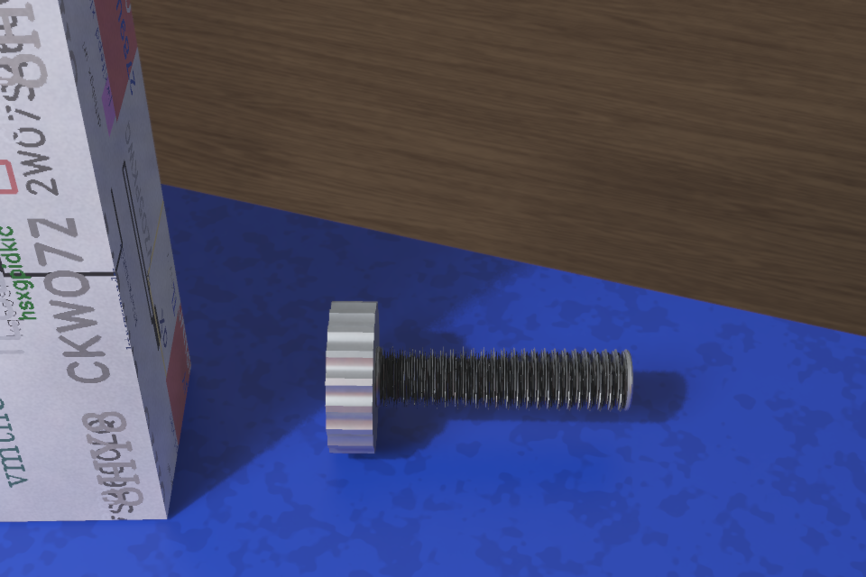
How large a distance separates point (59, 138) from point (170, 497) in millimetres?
113

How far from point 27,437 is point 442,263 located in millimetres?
140

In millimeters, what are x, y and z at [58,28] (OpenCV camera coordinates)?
(-65, -45, 222)

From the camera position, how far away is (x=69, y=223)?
0.251 m

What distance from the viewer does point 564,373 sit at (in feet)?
1.047

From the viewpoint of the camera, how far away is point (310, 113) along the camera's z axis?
1887 mm

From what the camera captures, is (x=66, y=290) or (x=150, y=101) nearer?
(x=66, y=290)

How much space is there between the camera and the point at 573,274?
38.3cm

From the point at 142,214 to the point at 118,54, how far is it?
39 millimetres

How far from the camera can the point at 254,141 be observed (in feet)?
6.019

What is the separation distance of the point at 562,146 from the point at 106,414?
1581mm

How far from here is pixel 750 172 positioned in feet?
5.872

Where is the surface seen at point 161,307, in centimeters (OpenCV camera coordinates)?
(-6.5, 0.5, 30.9)

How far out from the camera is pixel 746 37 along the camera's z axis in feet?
6.737

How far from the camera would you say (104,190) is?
0.251 metres

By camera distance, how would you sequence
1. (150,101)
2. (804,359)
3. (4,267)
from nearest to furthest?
(4,267) < (804,359) < (150,101)

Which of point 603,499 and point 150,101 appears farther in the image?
point 150,101

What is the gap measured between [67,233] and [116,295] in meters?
0.018

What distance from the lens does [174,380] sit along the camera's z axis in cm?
32.7

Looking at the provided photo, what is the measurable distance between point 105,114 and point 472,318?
0.144 metres

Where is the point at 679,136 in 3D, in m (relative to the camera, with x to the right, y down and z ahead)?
(0.355, -0.219, 1.852)

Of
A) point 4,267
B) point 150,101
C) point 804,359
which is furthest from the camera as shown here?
point 150,101
